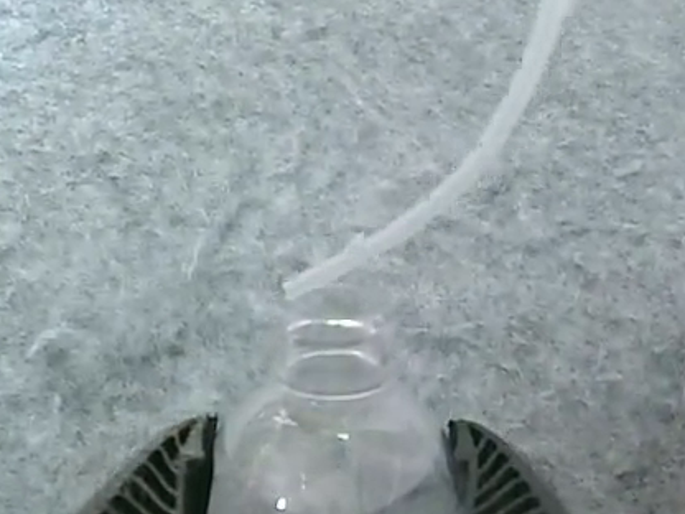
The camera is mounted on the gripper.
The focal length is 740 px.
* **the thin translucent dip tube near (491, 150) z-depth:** 0.295 m
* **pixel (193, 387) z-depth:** 0.221 m
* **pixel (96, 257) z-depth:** 0.243 m
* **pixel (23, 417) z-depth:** 0.212 m
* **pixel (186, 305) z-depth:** 0.237 m
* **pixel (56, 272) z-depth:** 0.239 m
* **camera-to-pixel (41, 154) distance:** 0.265 m
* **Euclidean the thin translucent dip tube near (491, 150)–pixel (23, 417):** 0.192 m
